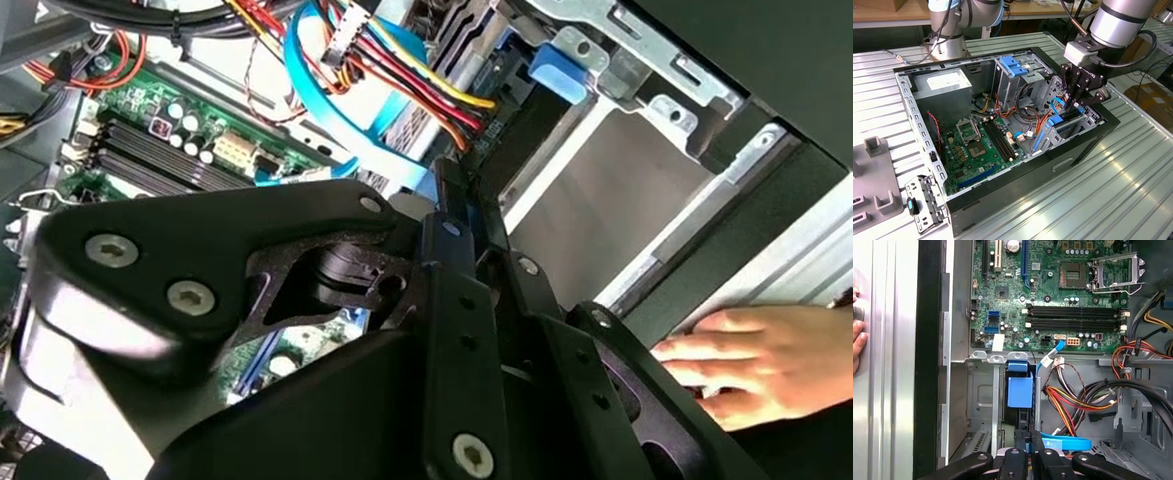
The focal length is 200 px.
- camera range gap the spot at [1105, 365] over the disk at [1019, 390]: 6 in
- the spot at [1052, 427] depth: 13 in
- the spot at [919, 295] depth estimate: 6 in
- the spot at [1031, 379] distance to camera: 7 in
